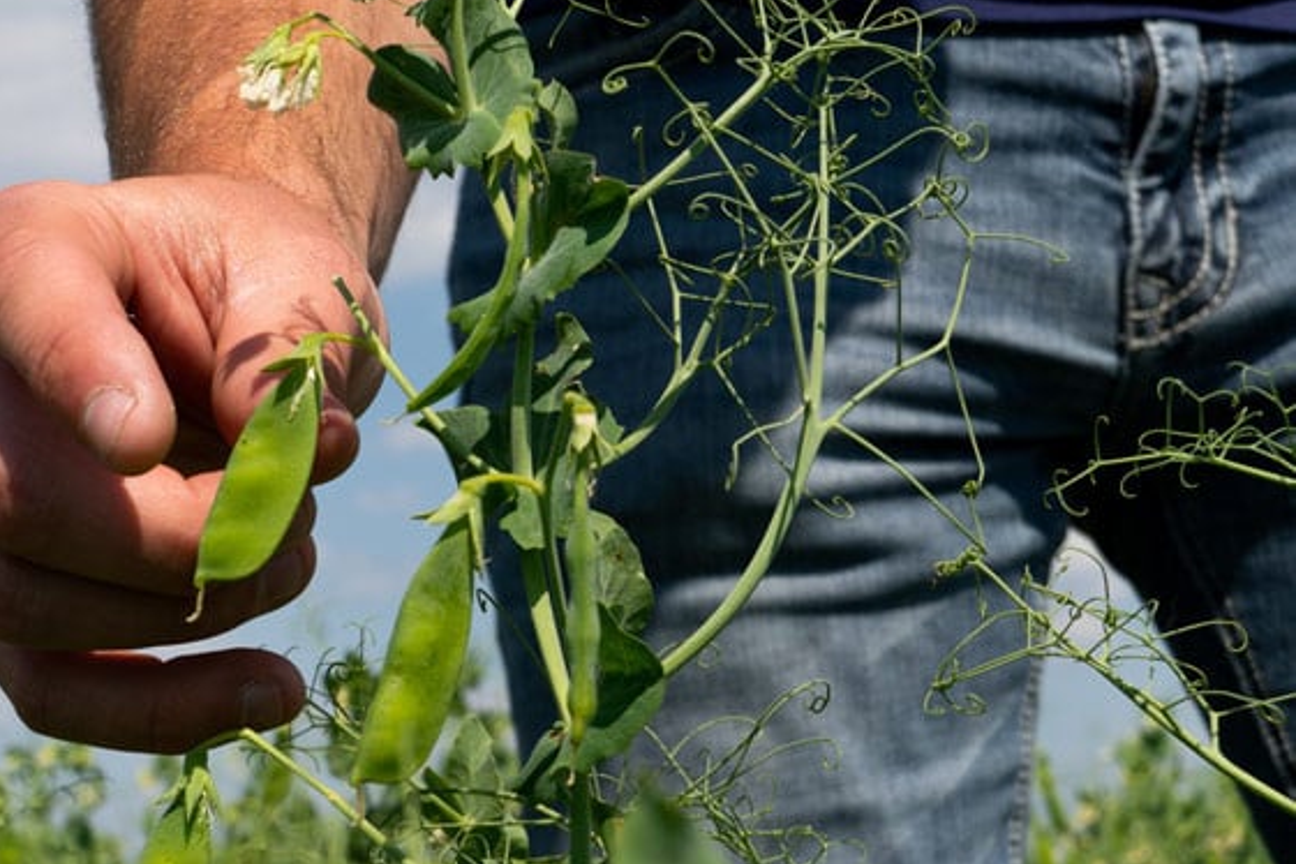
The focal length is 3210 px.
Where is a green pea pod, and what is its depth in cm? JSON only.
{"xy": [421, 661], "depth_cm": 60.9}
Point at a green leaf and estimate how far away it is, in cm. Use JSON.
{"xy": [435, 91], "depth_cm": 65.0}
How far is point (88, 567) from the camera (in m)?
0.829
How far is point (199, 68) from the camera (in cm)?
96.6
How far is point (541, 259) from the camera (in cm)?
64.4
